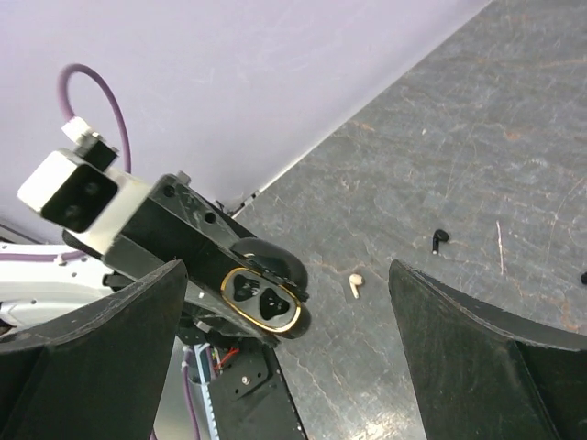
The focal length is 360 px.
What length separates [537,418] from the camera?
6.3 centimetres

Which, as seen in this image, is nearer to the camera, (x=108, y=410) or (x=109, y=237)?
(x=108, y=410)

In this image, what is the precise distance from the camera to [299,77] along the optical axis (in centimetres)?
67.4

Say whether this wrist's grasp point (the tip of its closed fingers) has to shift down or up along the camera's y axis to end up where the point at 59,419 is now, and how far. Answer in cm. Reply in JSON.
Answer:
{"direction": "down", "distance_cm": 1.8}

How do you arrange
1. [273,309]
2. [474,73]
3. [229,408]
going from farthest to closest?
[474,73] > [229,408] > [273,309]

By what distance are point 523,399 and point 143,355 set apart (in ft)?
0.32

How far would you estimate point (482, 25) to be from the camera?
2.037ft

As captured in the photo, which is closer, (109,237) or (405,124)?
(109,237)

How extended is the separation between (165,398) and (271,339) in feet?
1.50

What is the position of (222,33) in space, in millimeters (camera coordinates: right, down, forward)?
(-113, -306, 582)

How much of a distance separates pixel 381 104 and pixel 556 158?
30.6cm

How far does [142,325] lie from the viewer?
0.11 metres

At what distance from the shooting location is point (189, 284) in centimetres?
21.9

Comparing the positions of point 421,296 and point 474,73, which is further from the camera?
point 474,73

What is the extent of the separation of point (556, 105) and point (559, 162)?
95 mm

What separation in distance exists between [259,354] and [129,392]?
0.42 meters

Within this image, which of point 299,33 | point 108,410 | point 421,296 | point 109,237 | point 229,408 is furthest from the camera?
point 299,33

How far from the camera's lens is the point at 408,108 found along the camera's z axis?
2.002ft

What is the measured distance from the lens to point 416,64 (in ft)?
2.16

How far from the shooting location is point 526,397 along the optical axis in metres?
0.06

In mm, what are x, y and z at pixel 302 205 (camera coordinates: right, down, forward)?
(18, -26, 625)

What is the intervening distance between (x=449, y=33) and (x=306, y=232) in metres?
0.47

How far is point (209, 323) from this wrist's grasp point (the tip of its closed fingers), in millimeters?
143

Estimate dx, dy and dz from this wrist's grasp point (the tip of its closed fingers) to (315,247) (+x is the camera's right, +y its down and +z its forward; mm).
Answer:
(38, 20, 412)

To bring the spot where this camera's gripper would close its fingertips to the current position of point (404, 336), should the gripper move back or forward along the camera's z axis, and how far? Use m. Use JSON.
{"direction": "back", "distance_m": 0.019}

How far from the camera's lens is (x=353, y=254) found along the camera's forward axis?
1.691 ft

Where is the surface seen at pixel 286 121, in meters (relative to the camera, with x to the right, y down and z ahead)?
(-0.010, -0.200, 0.721)
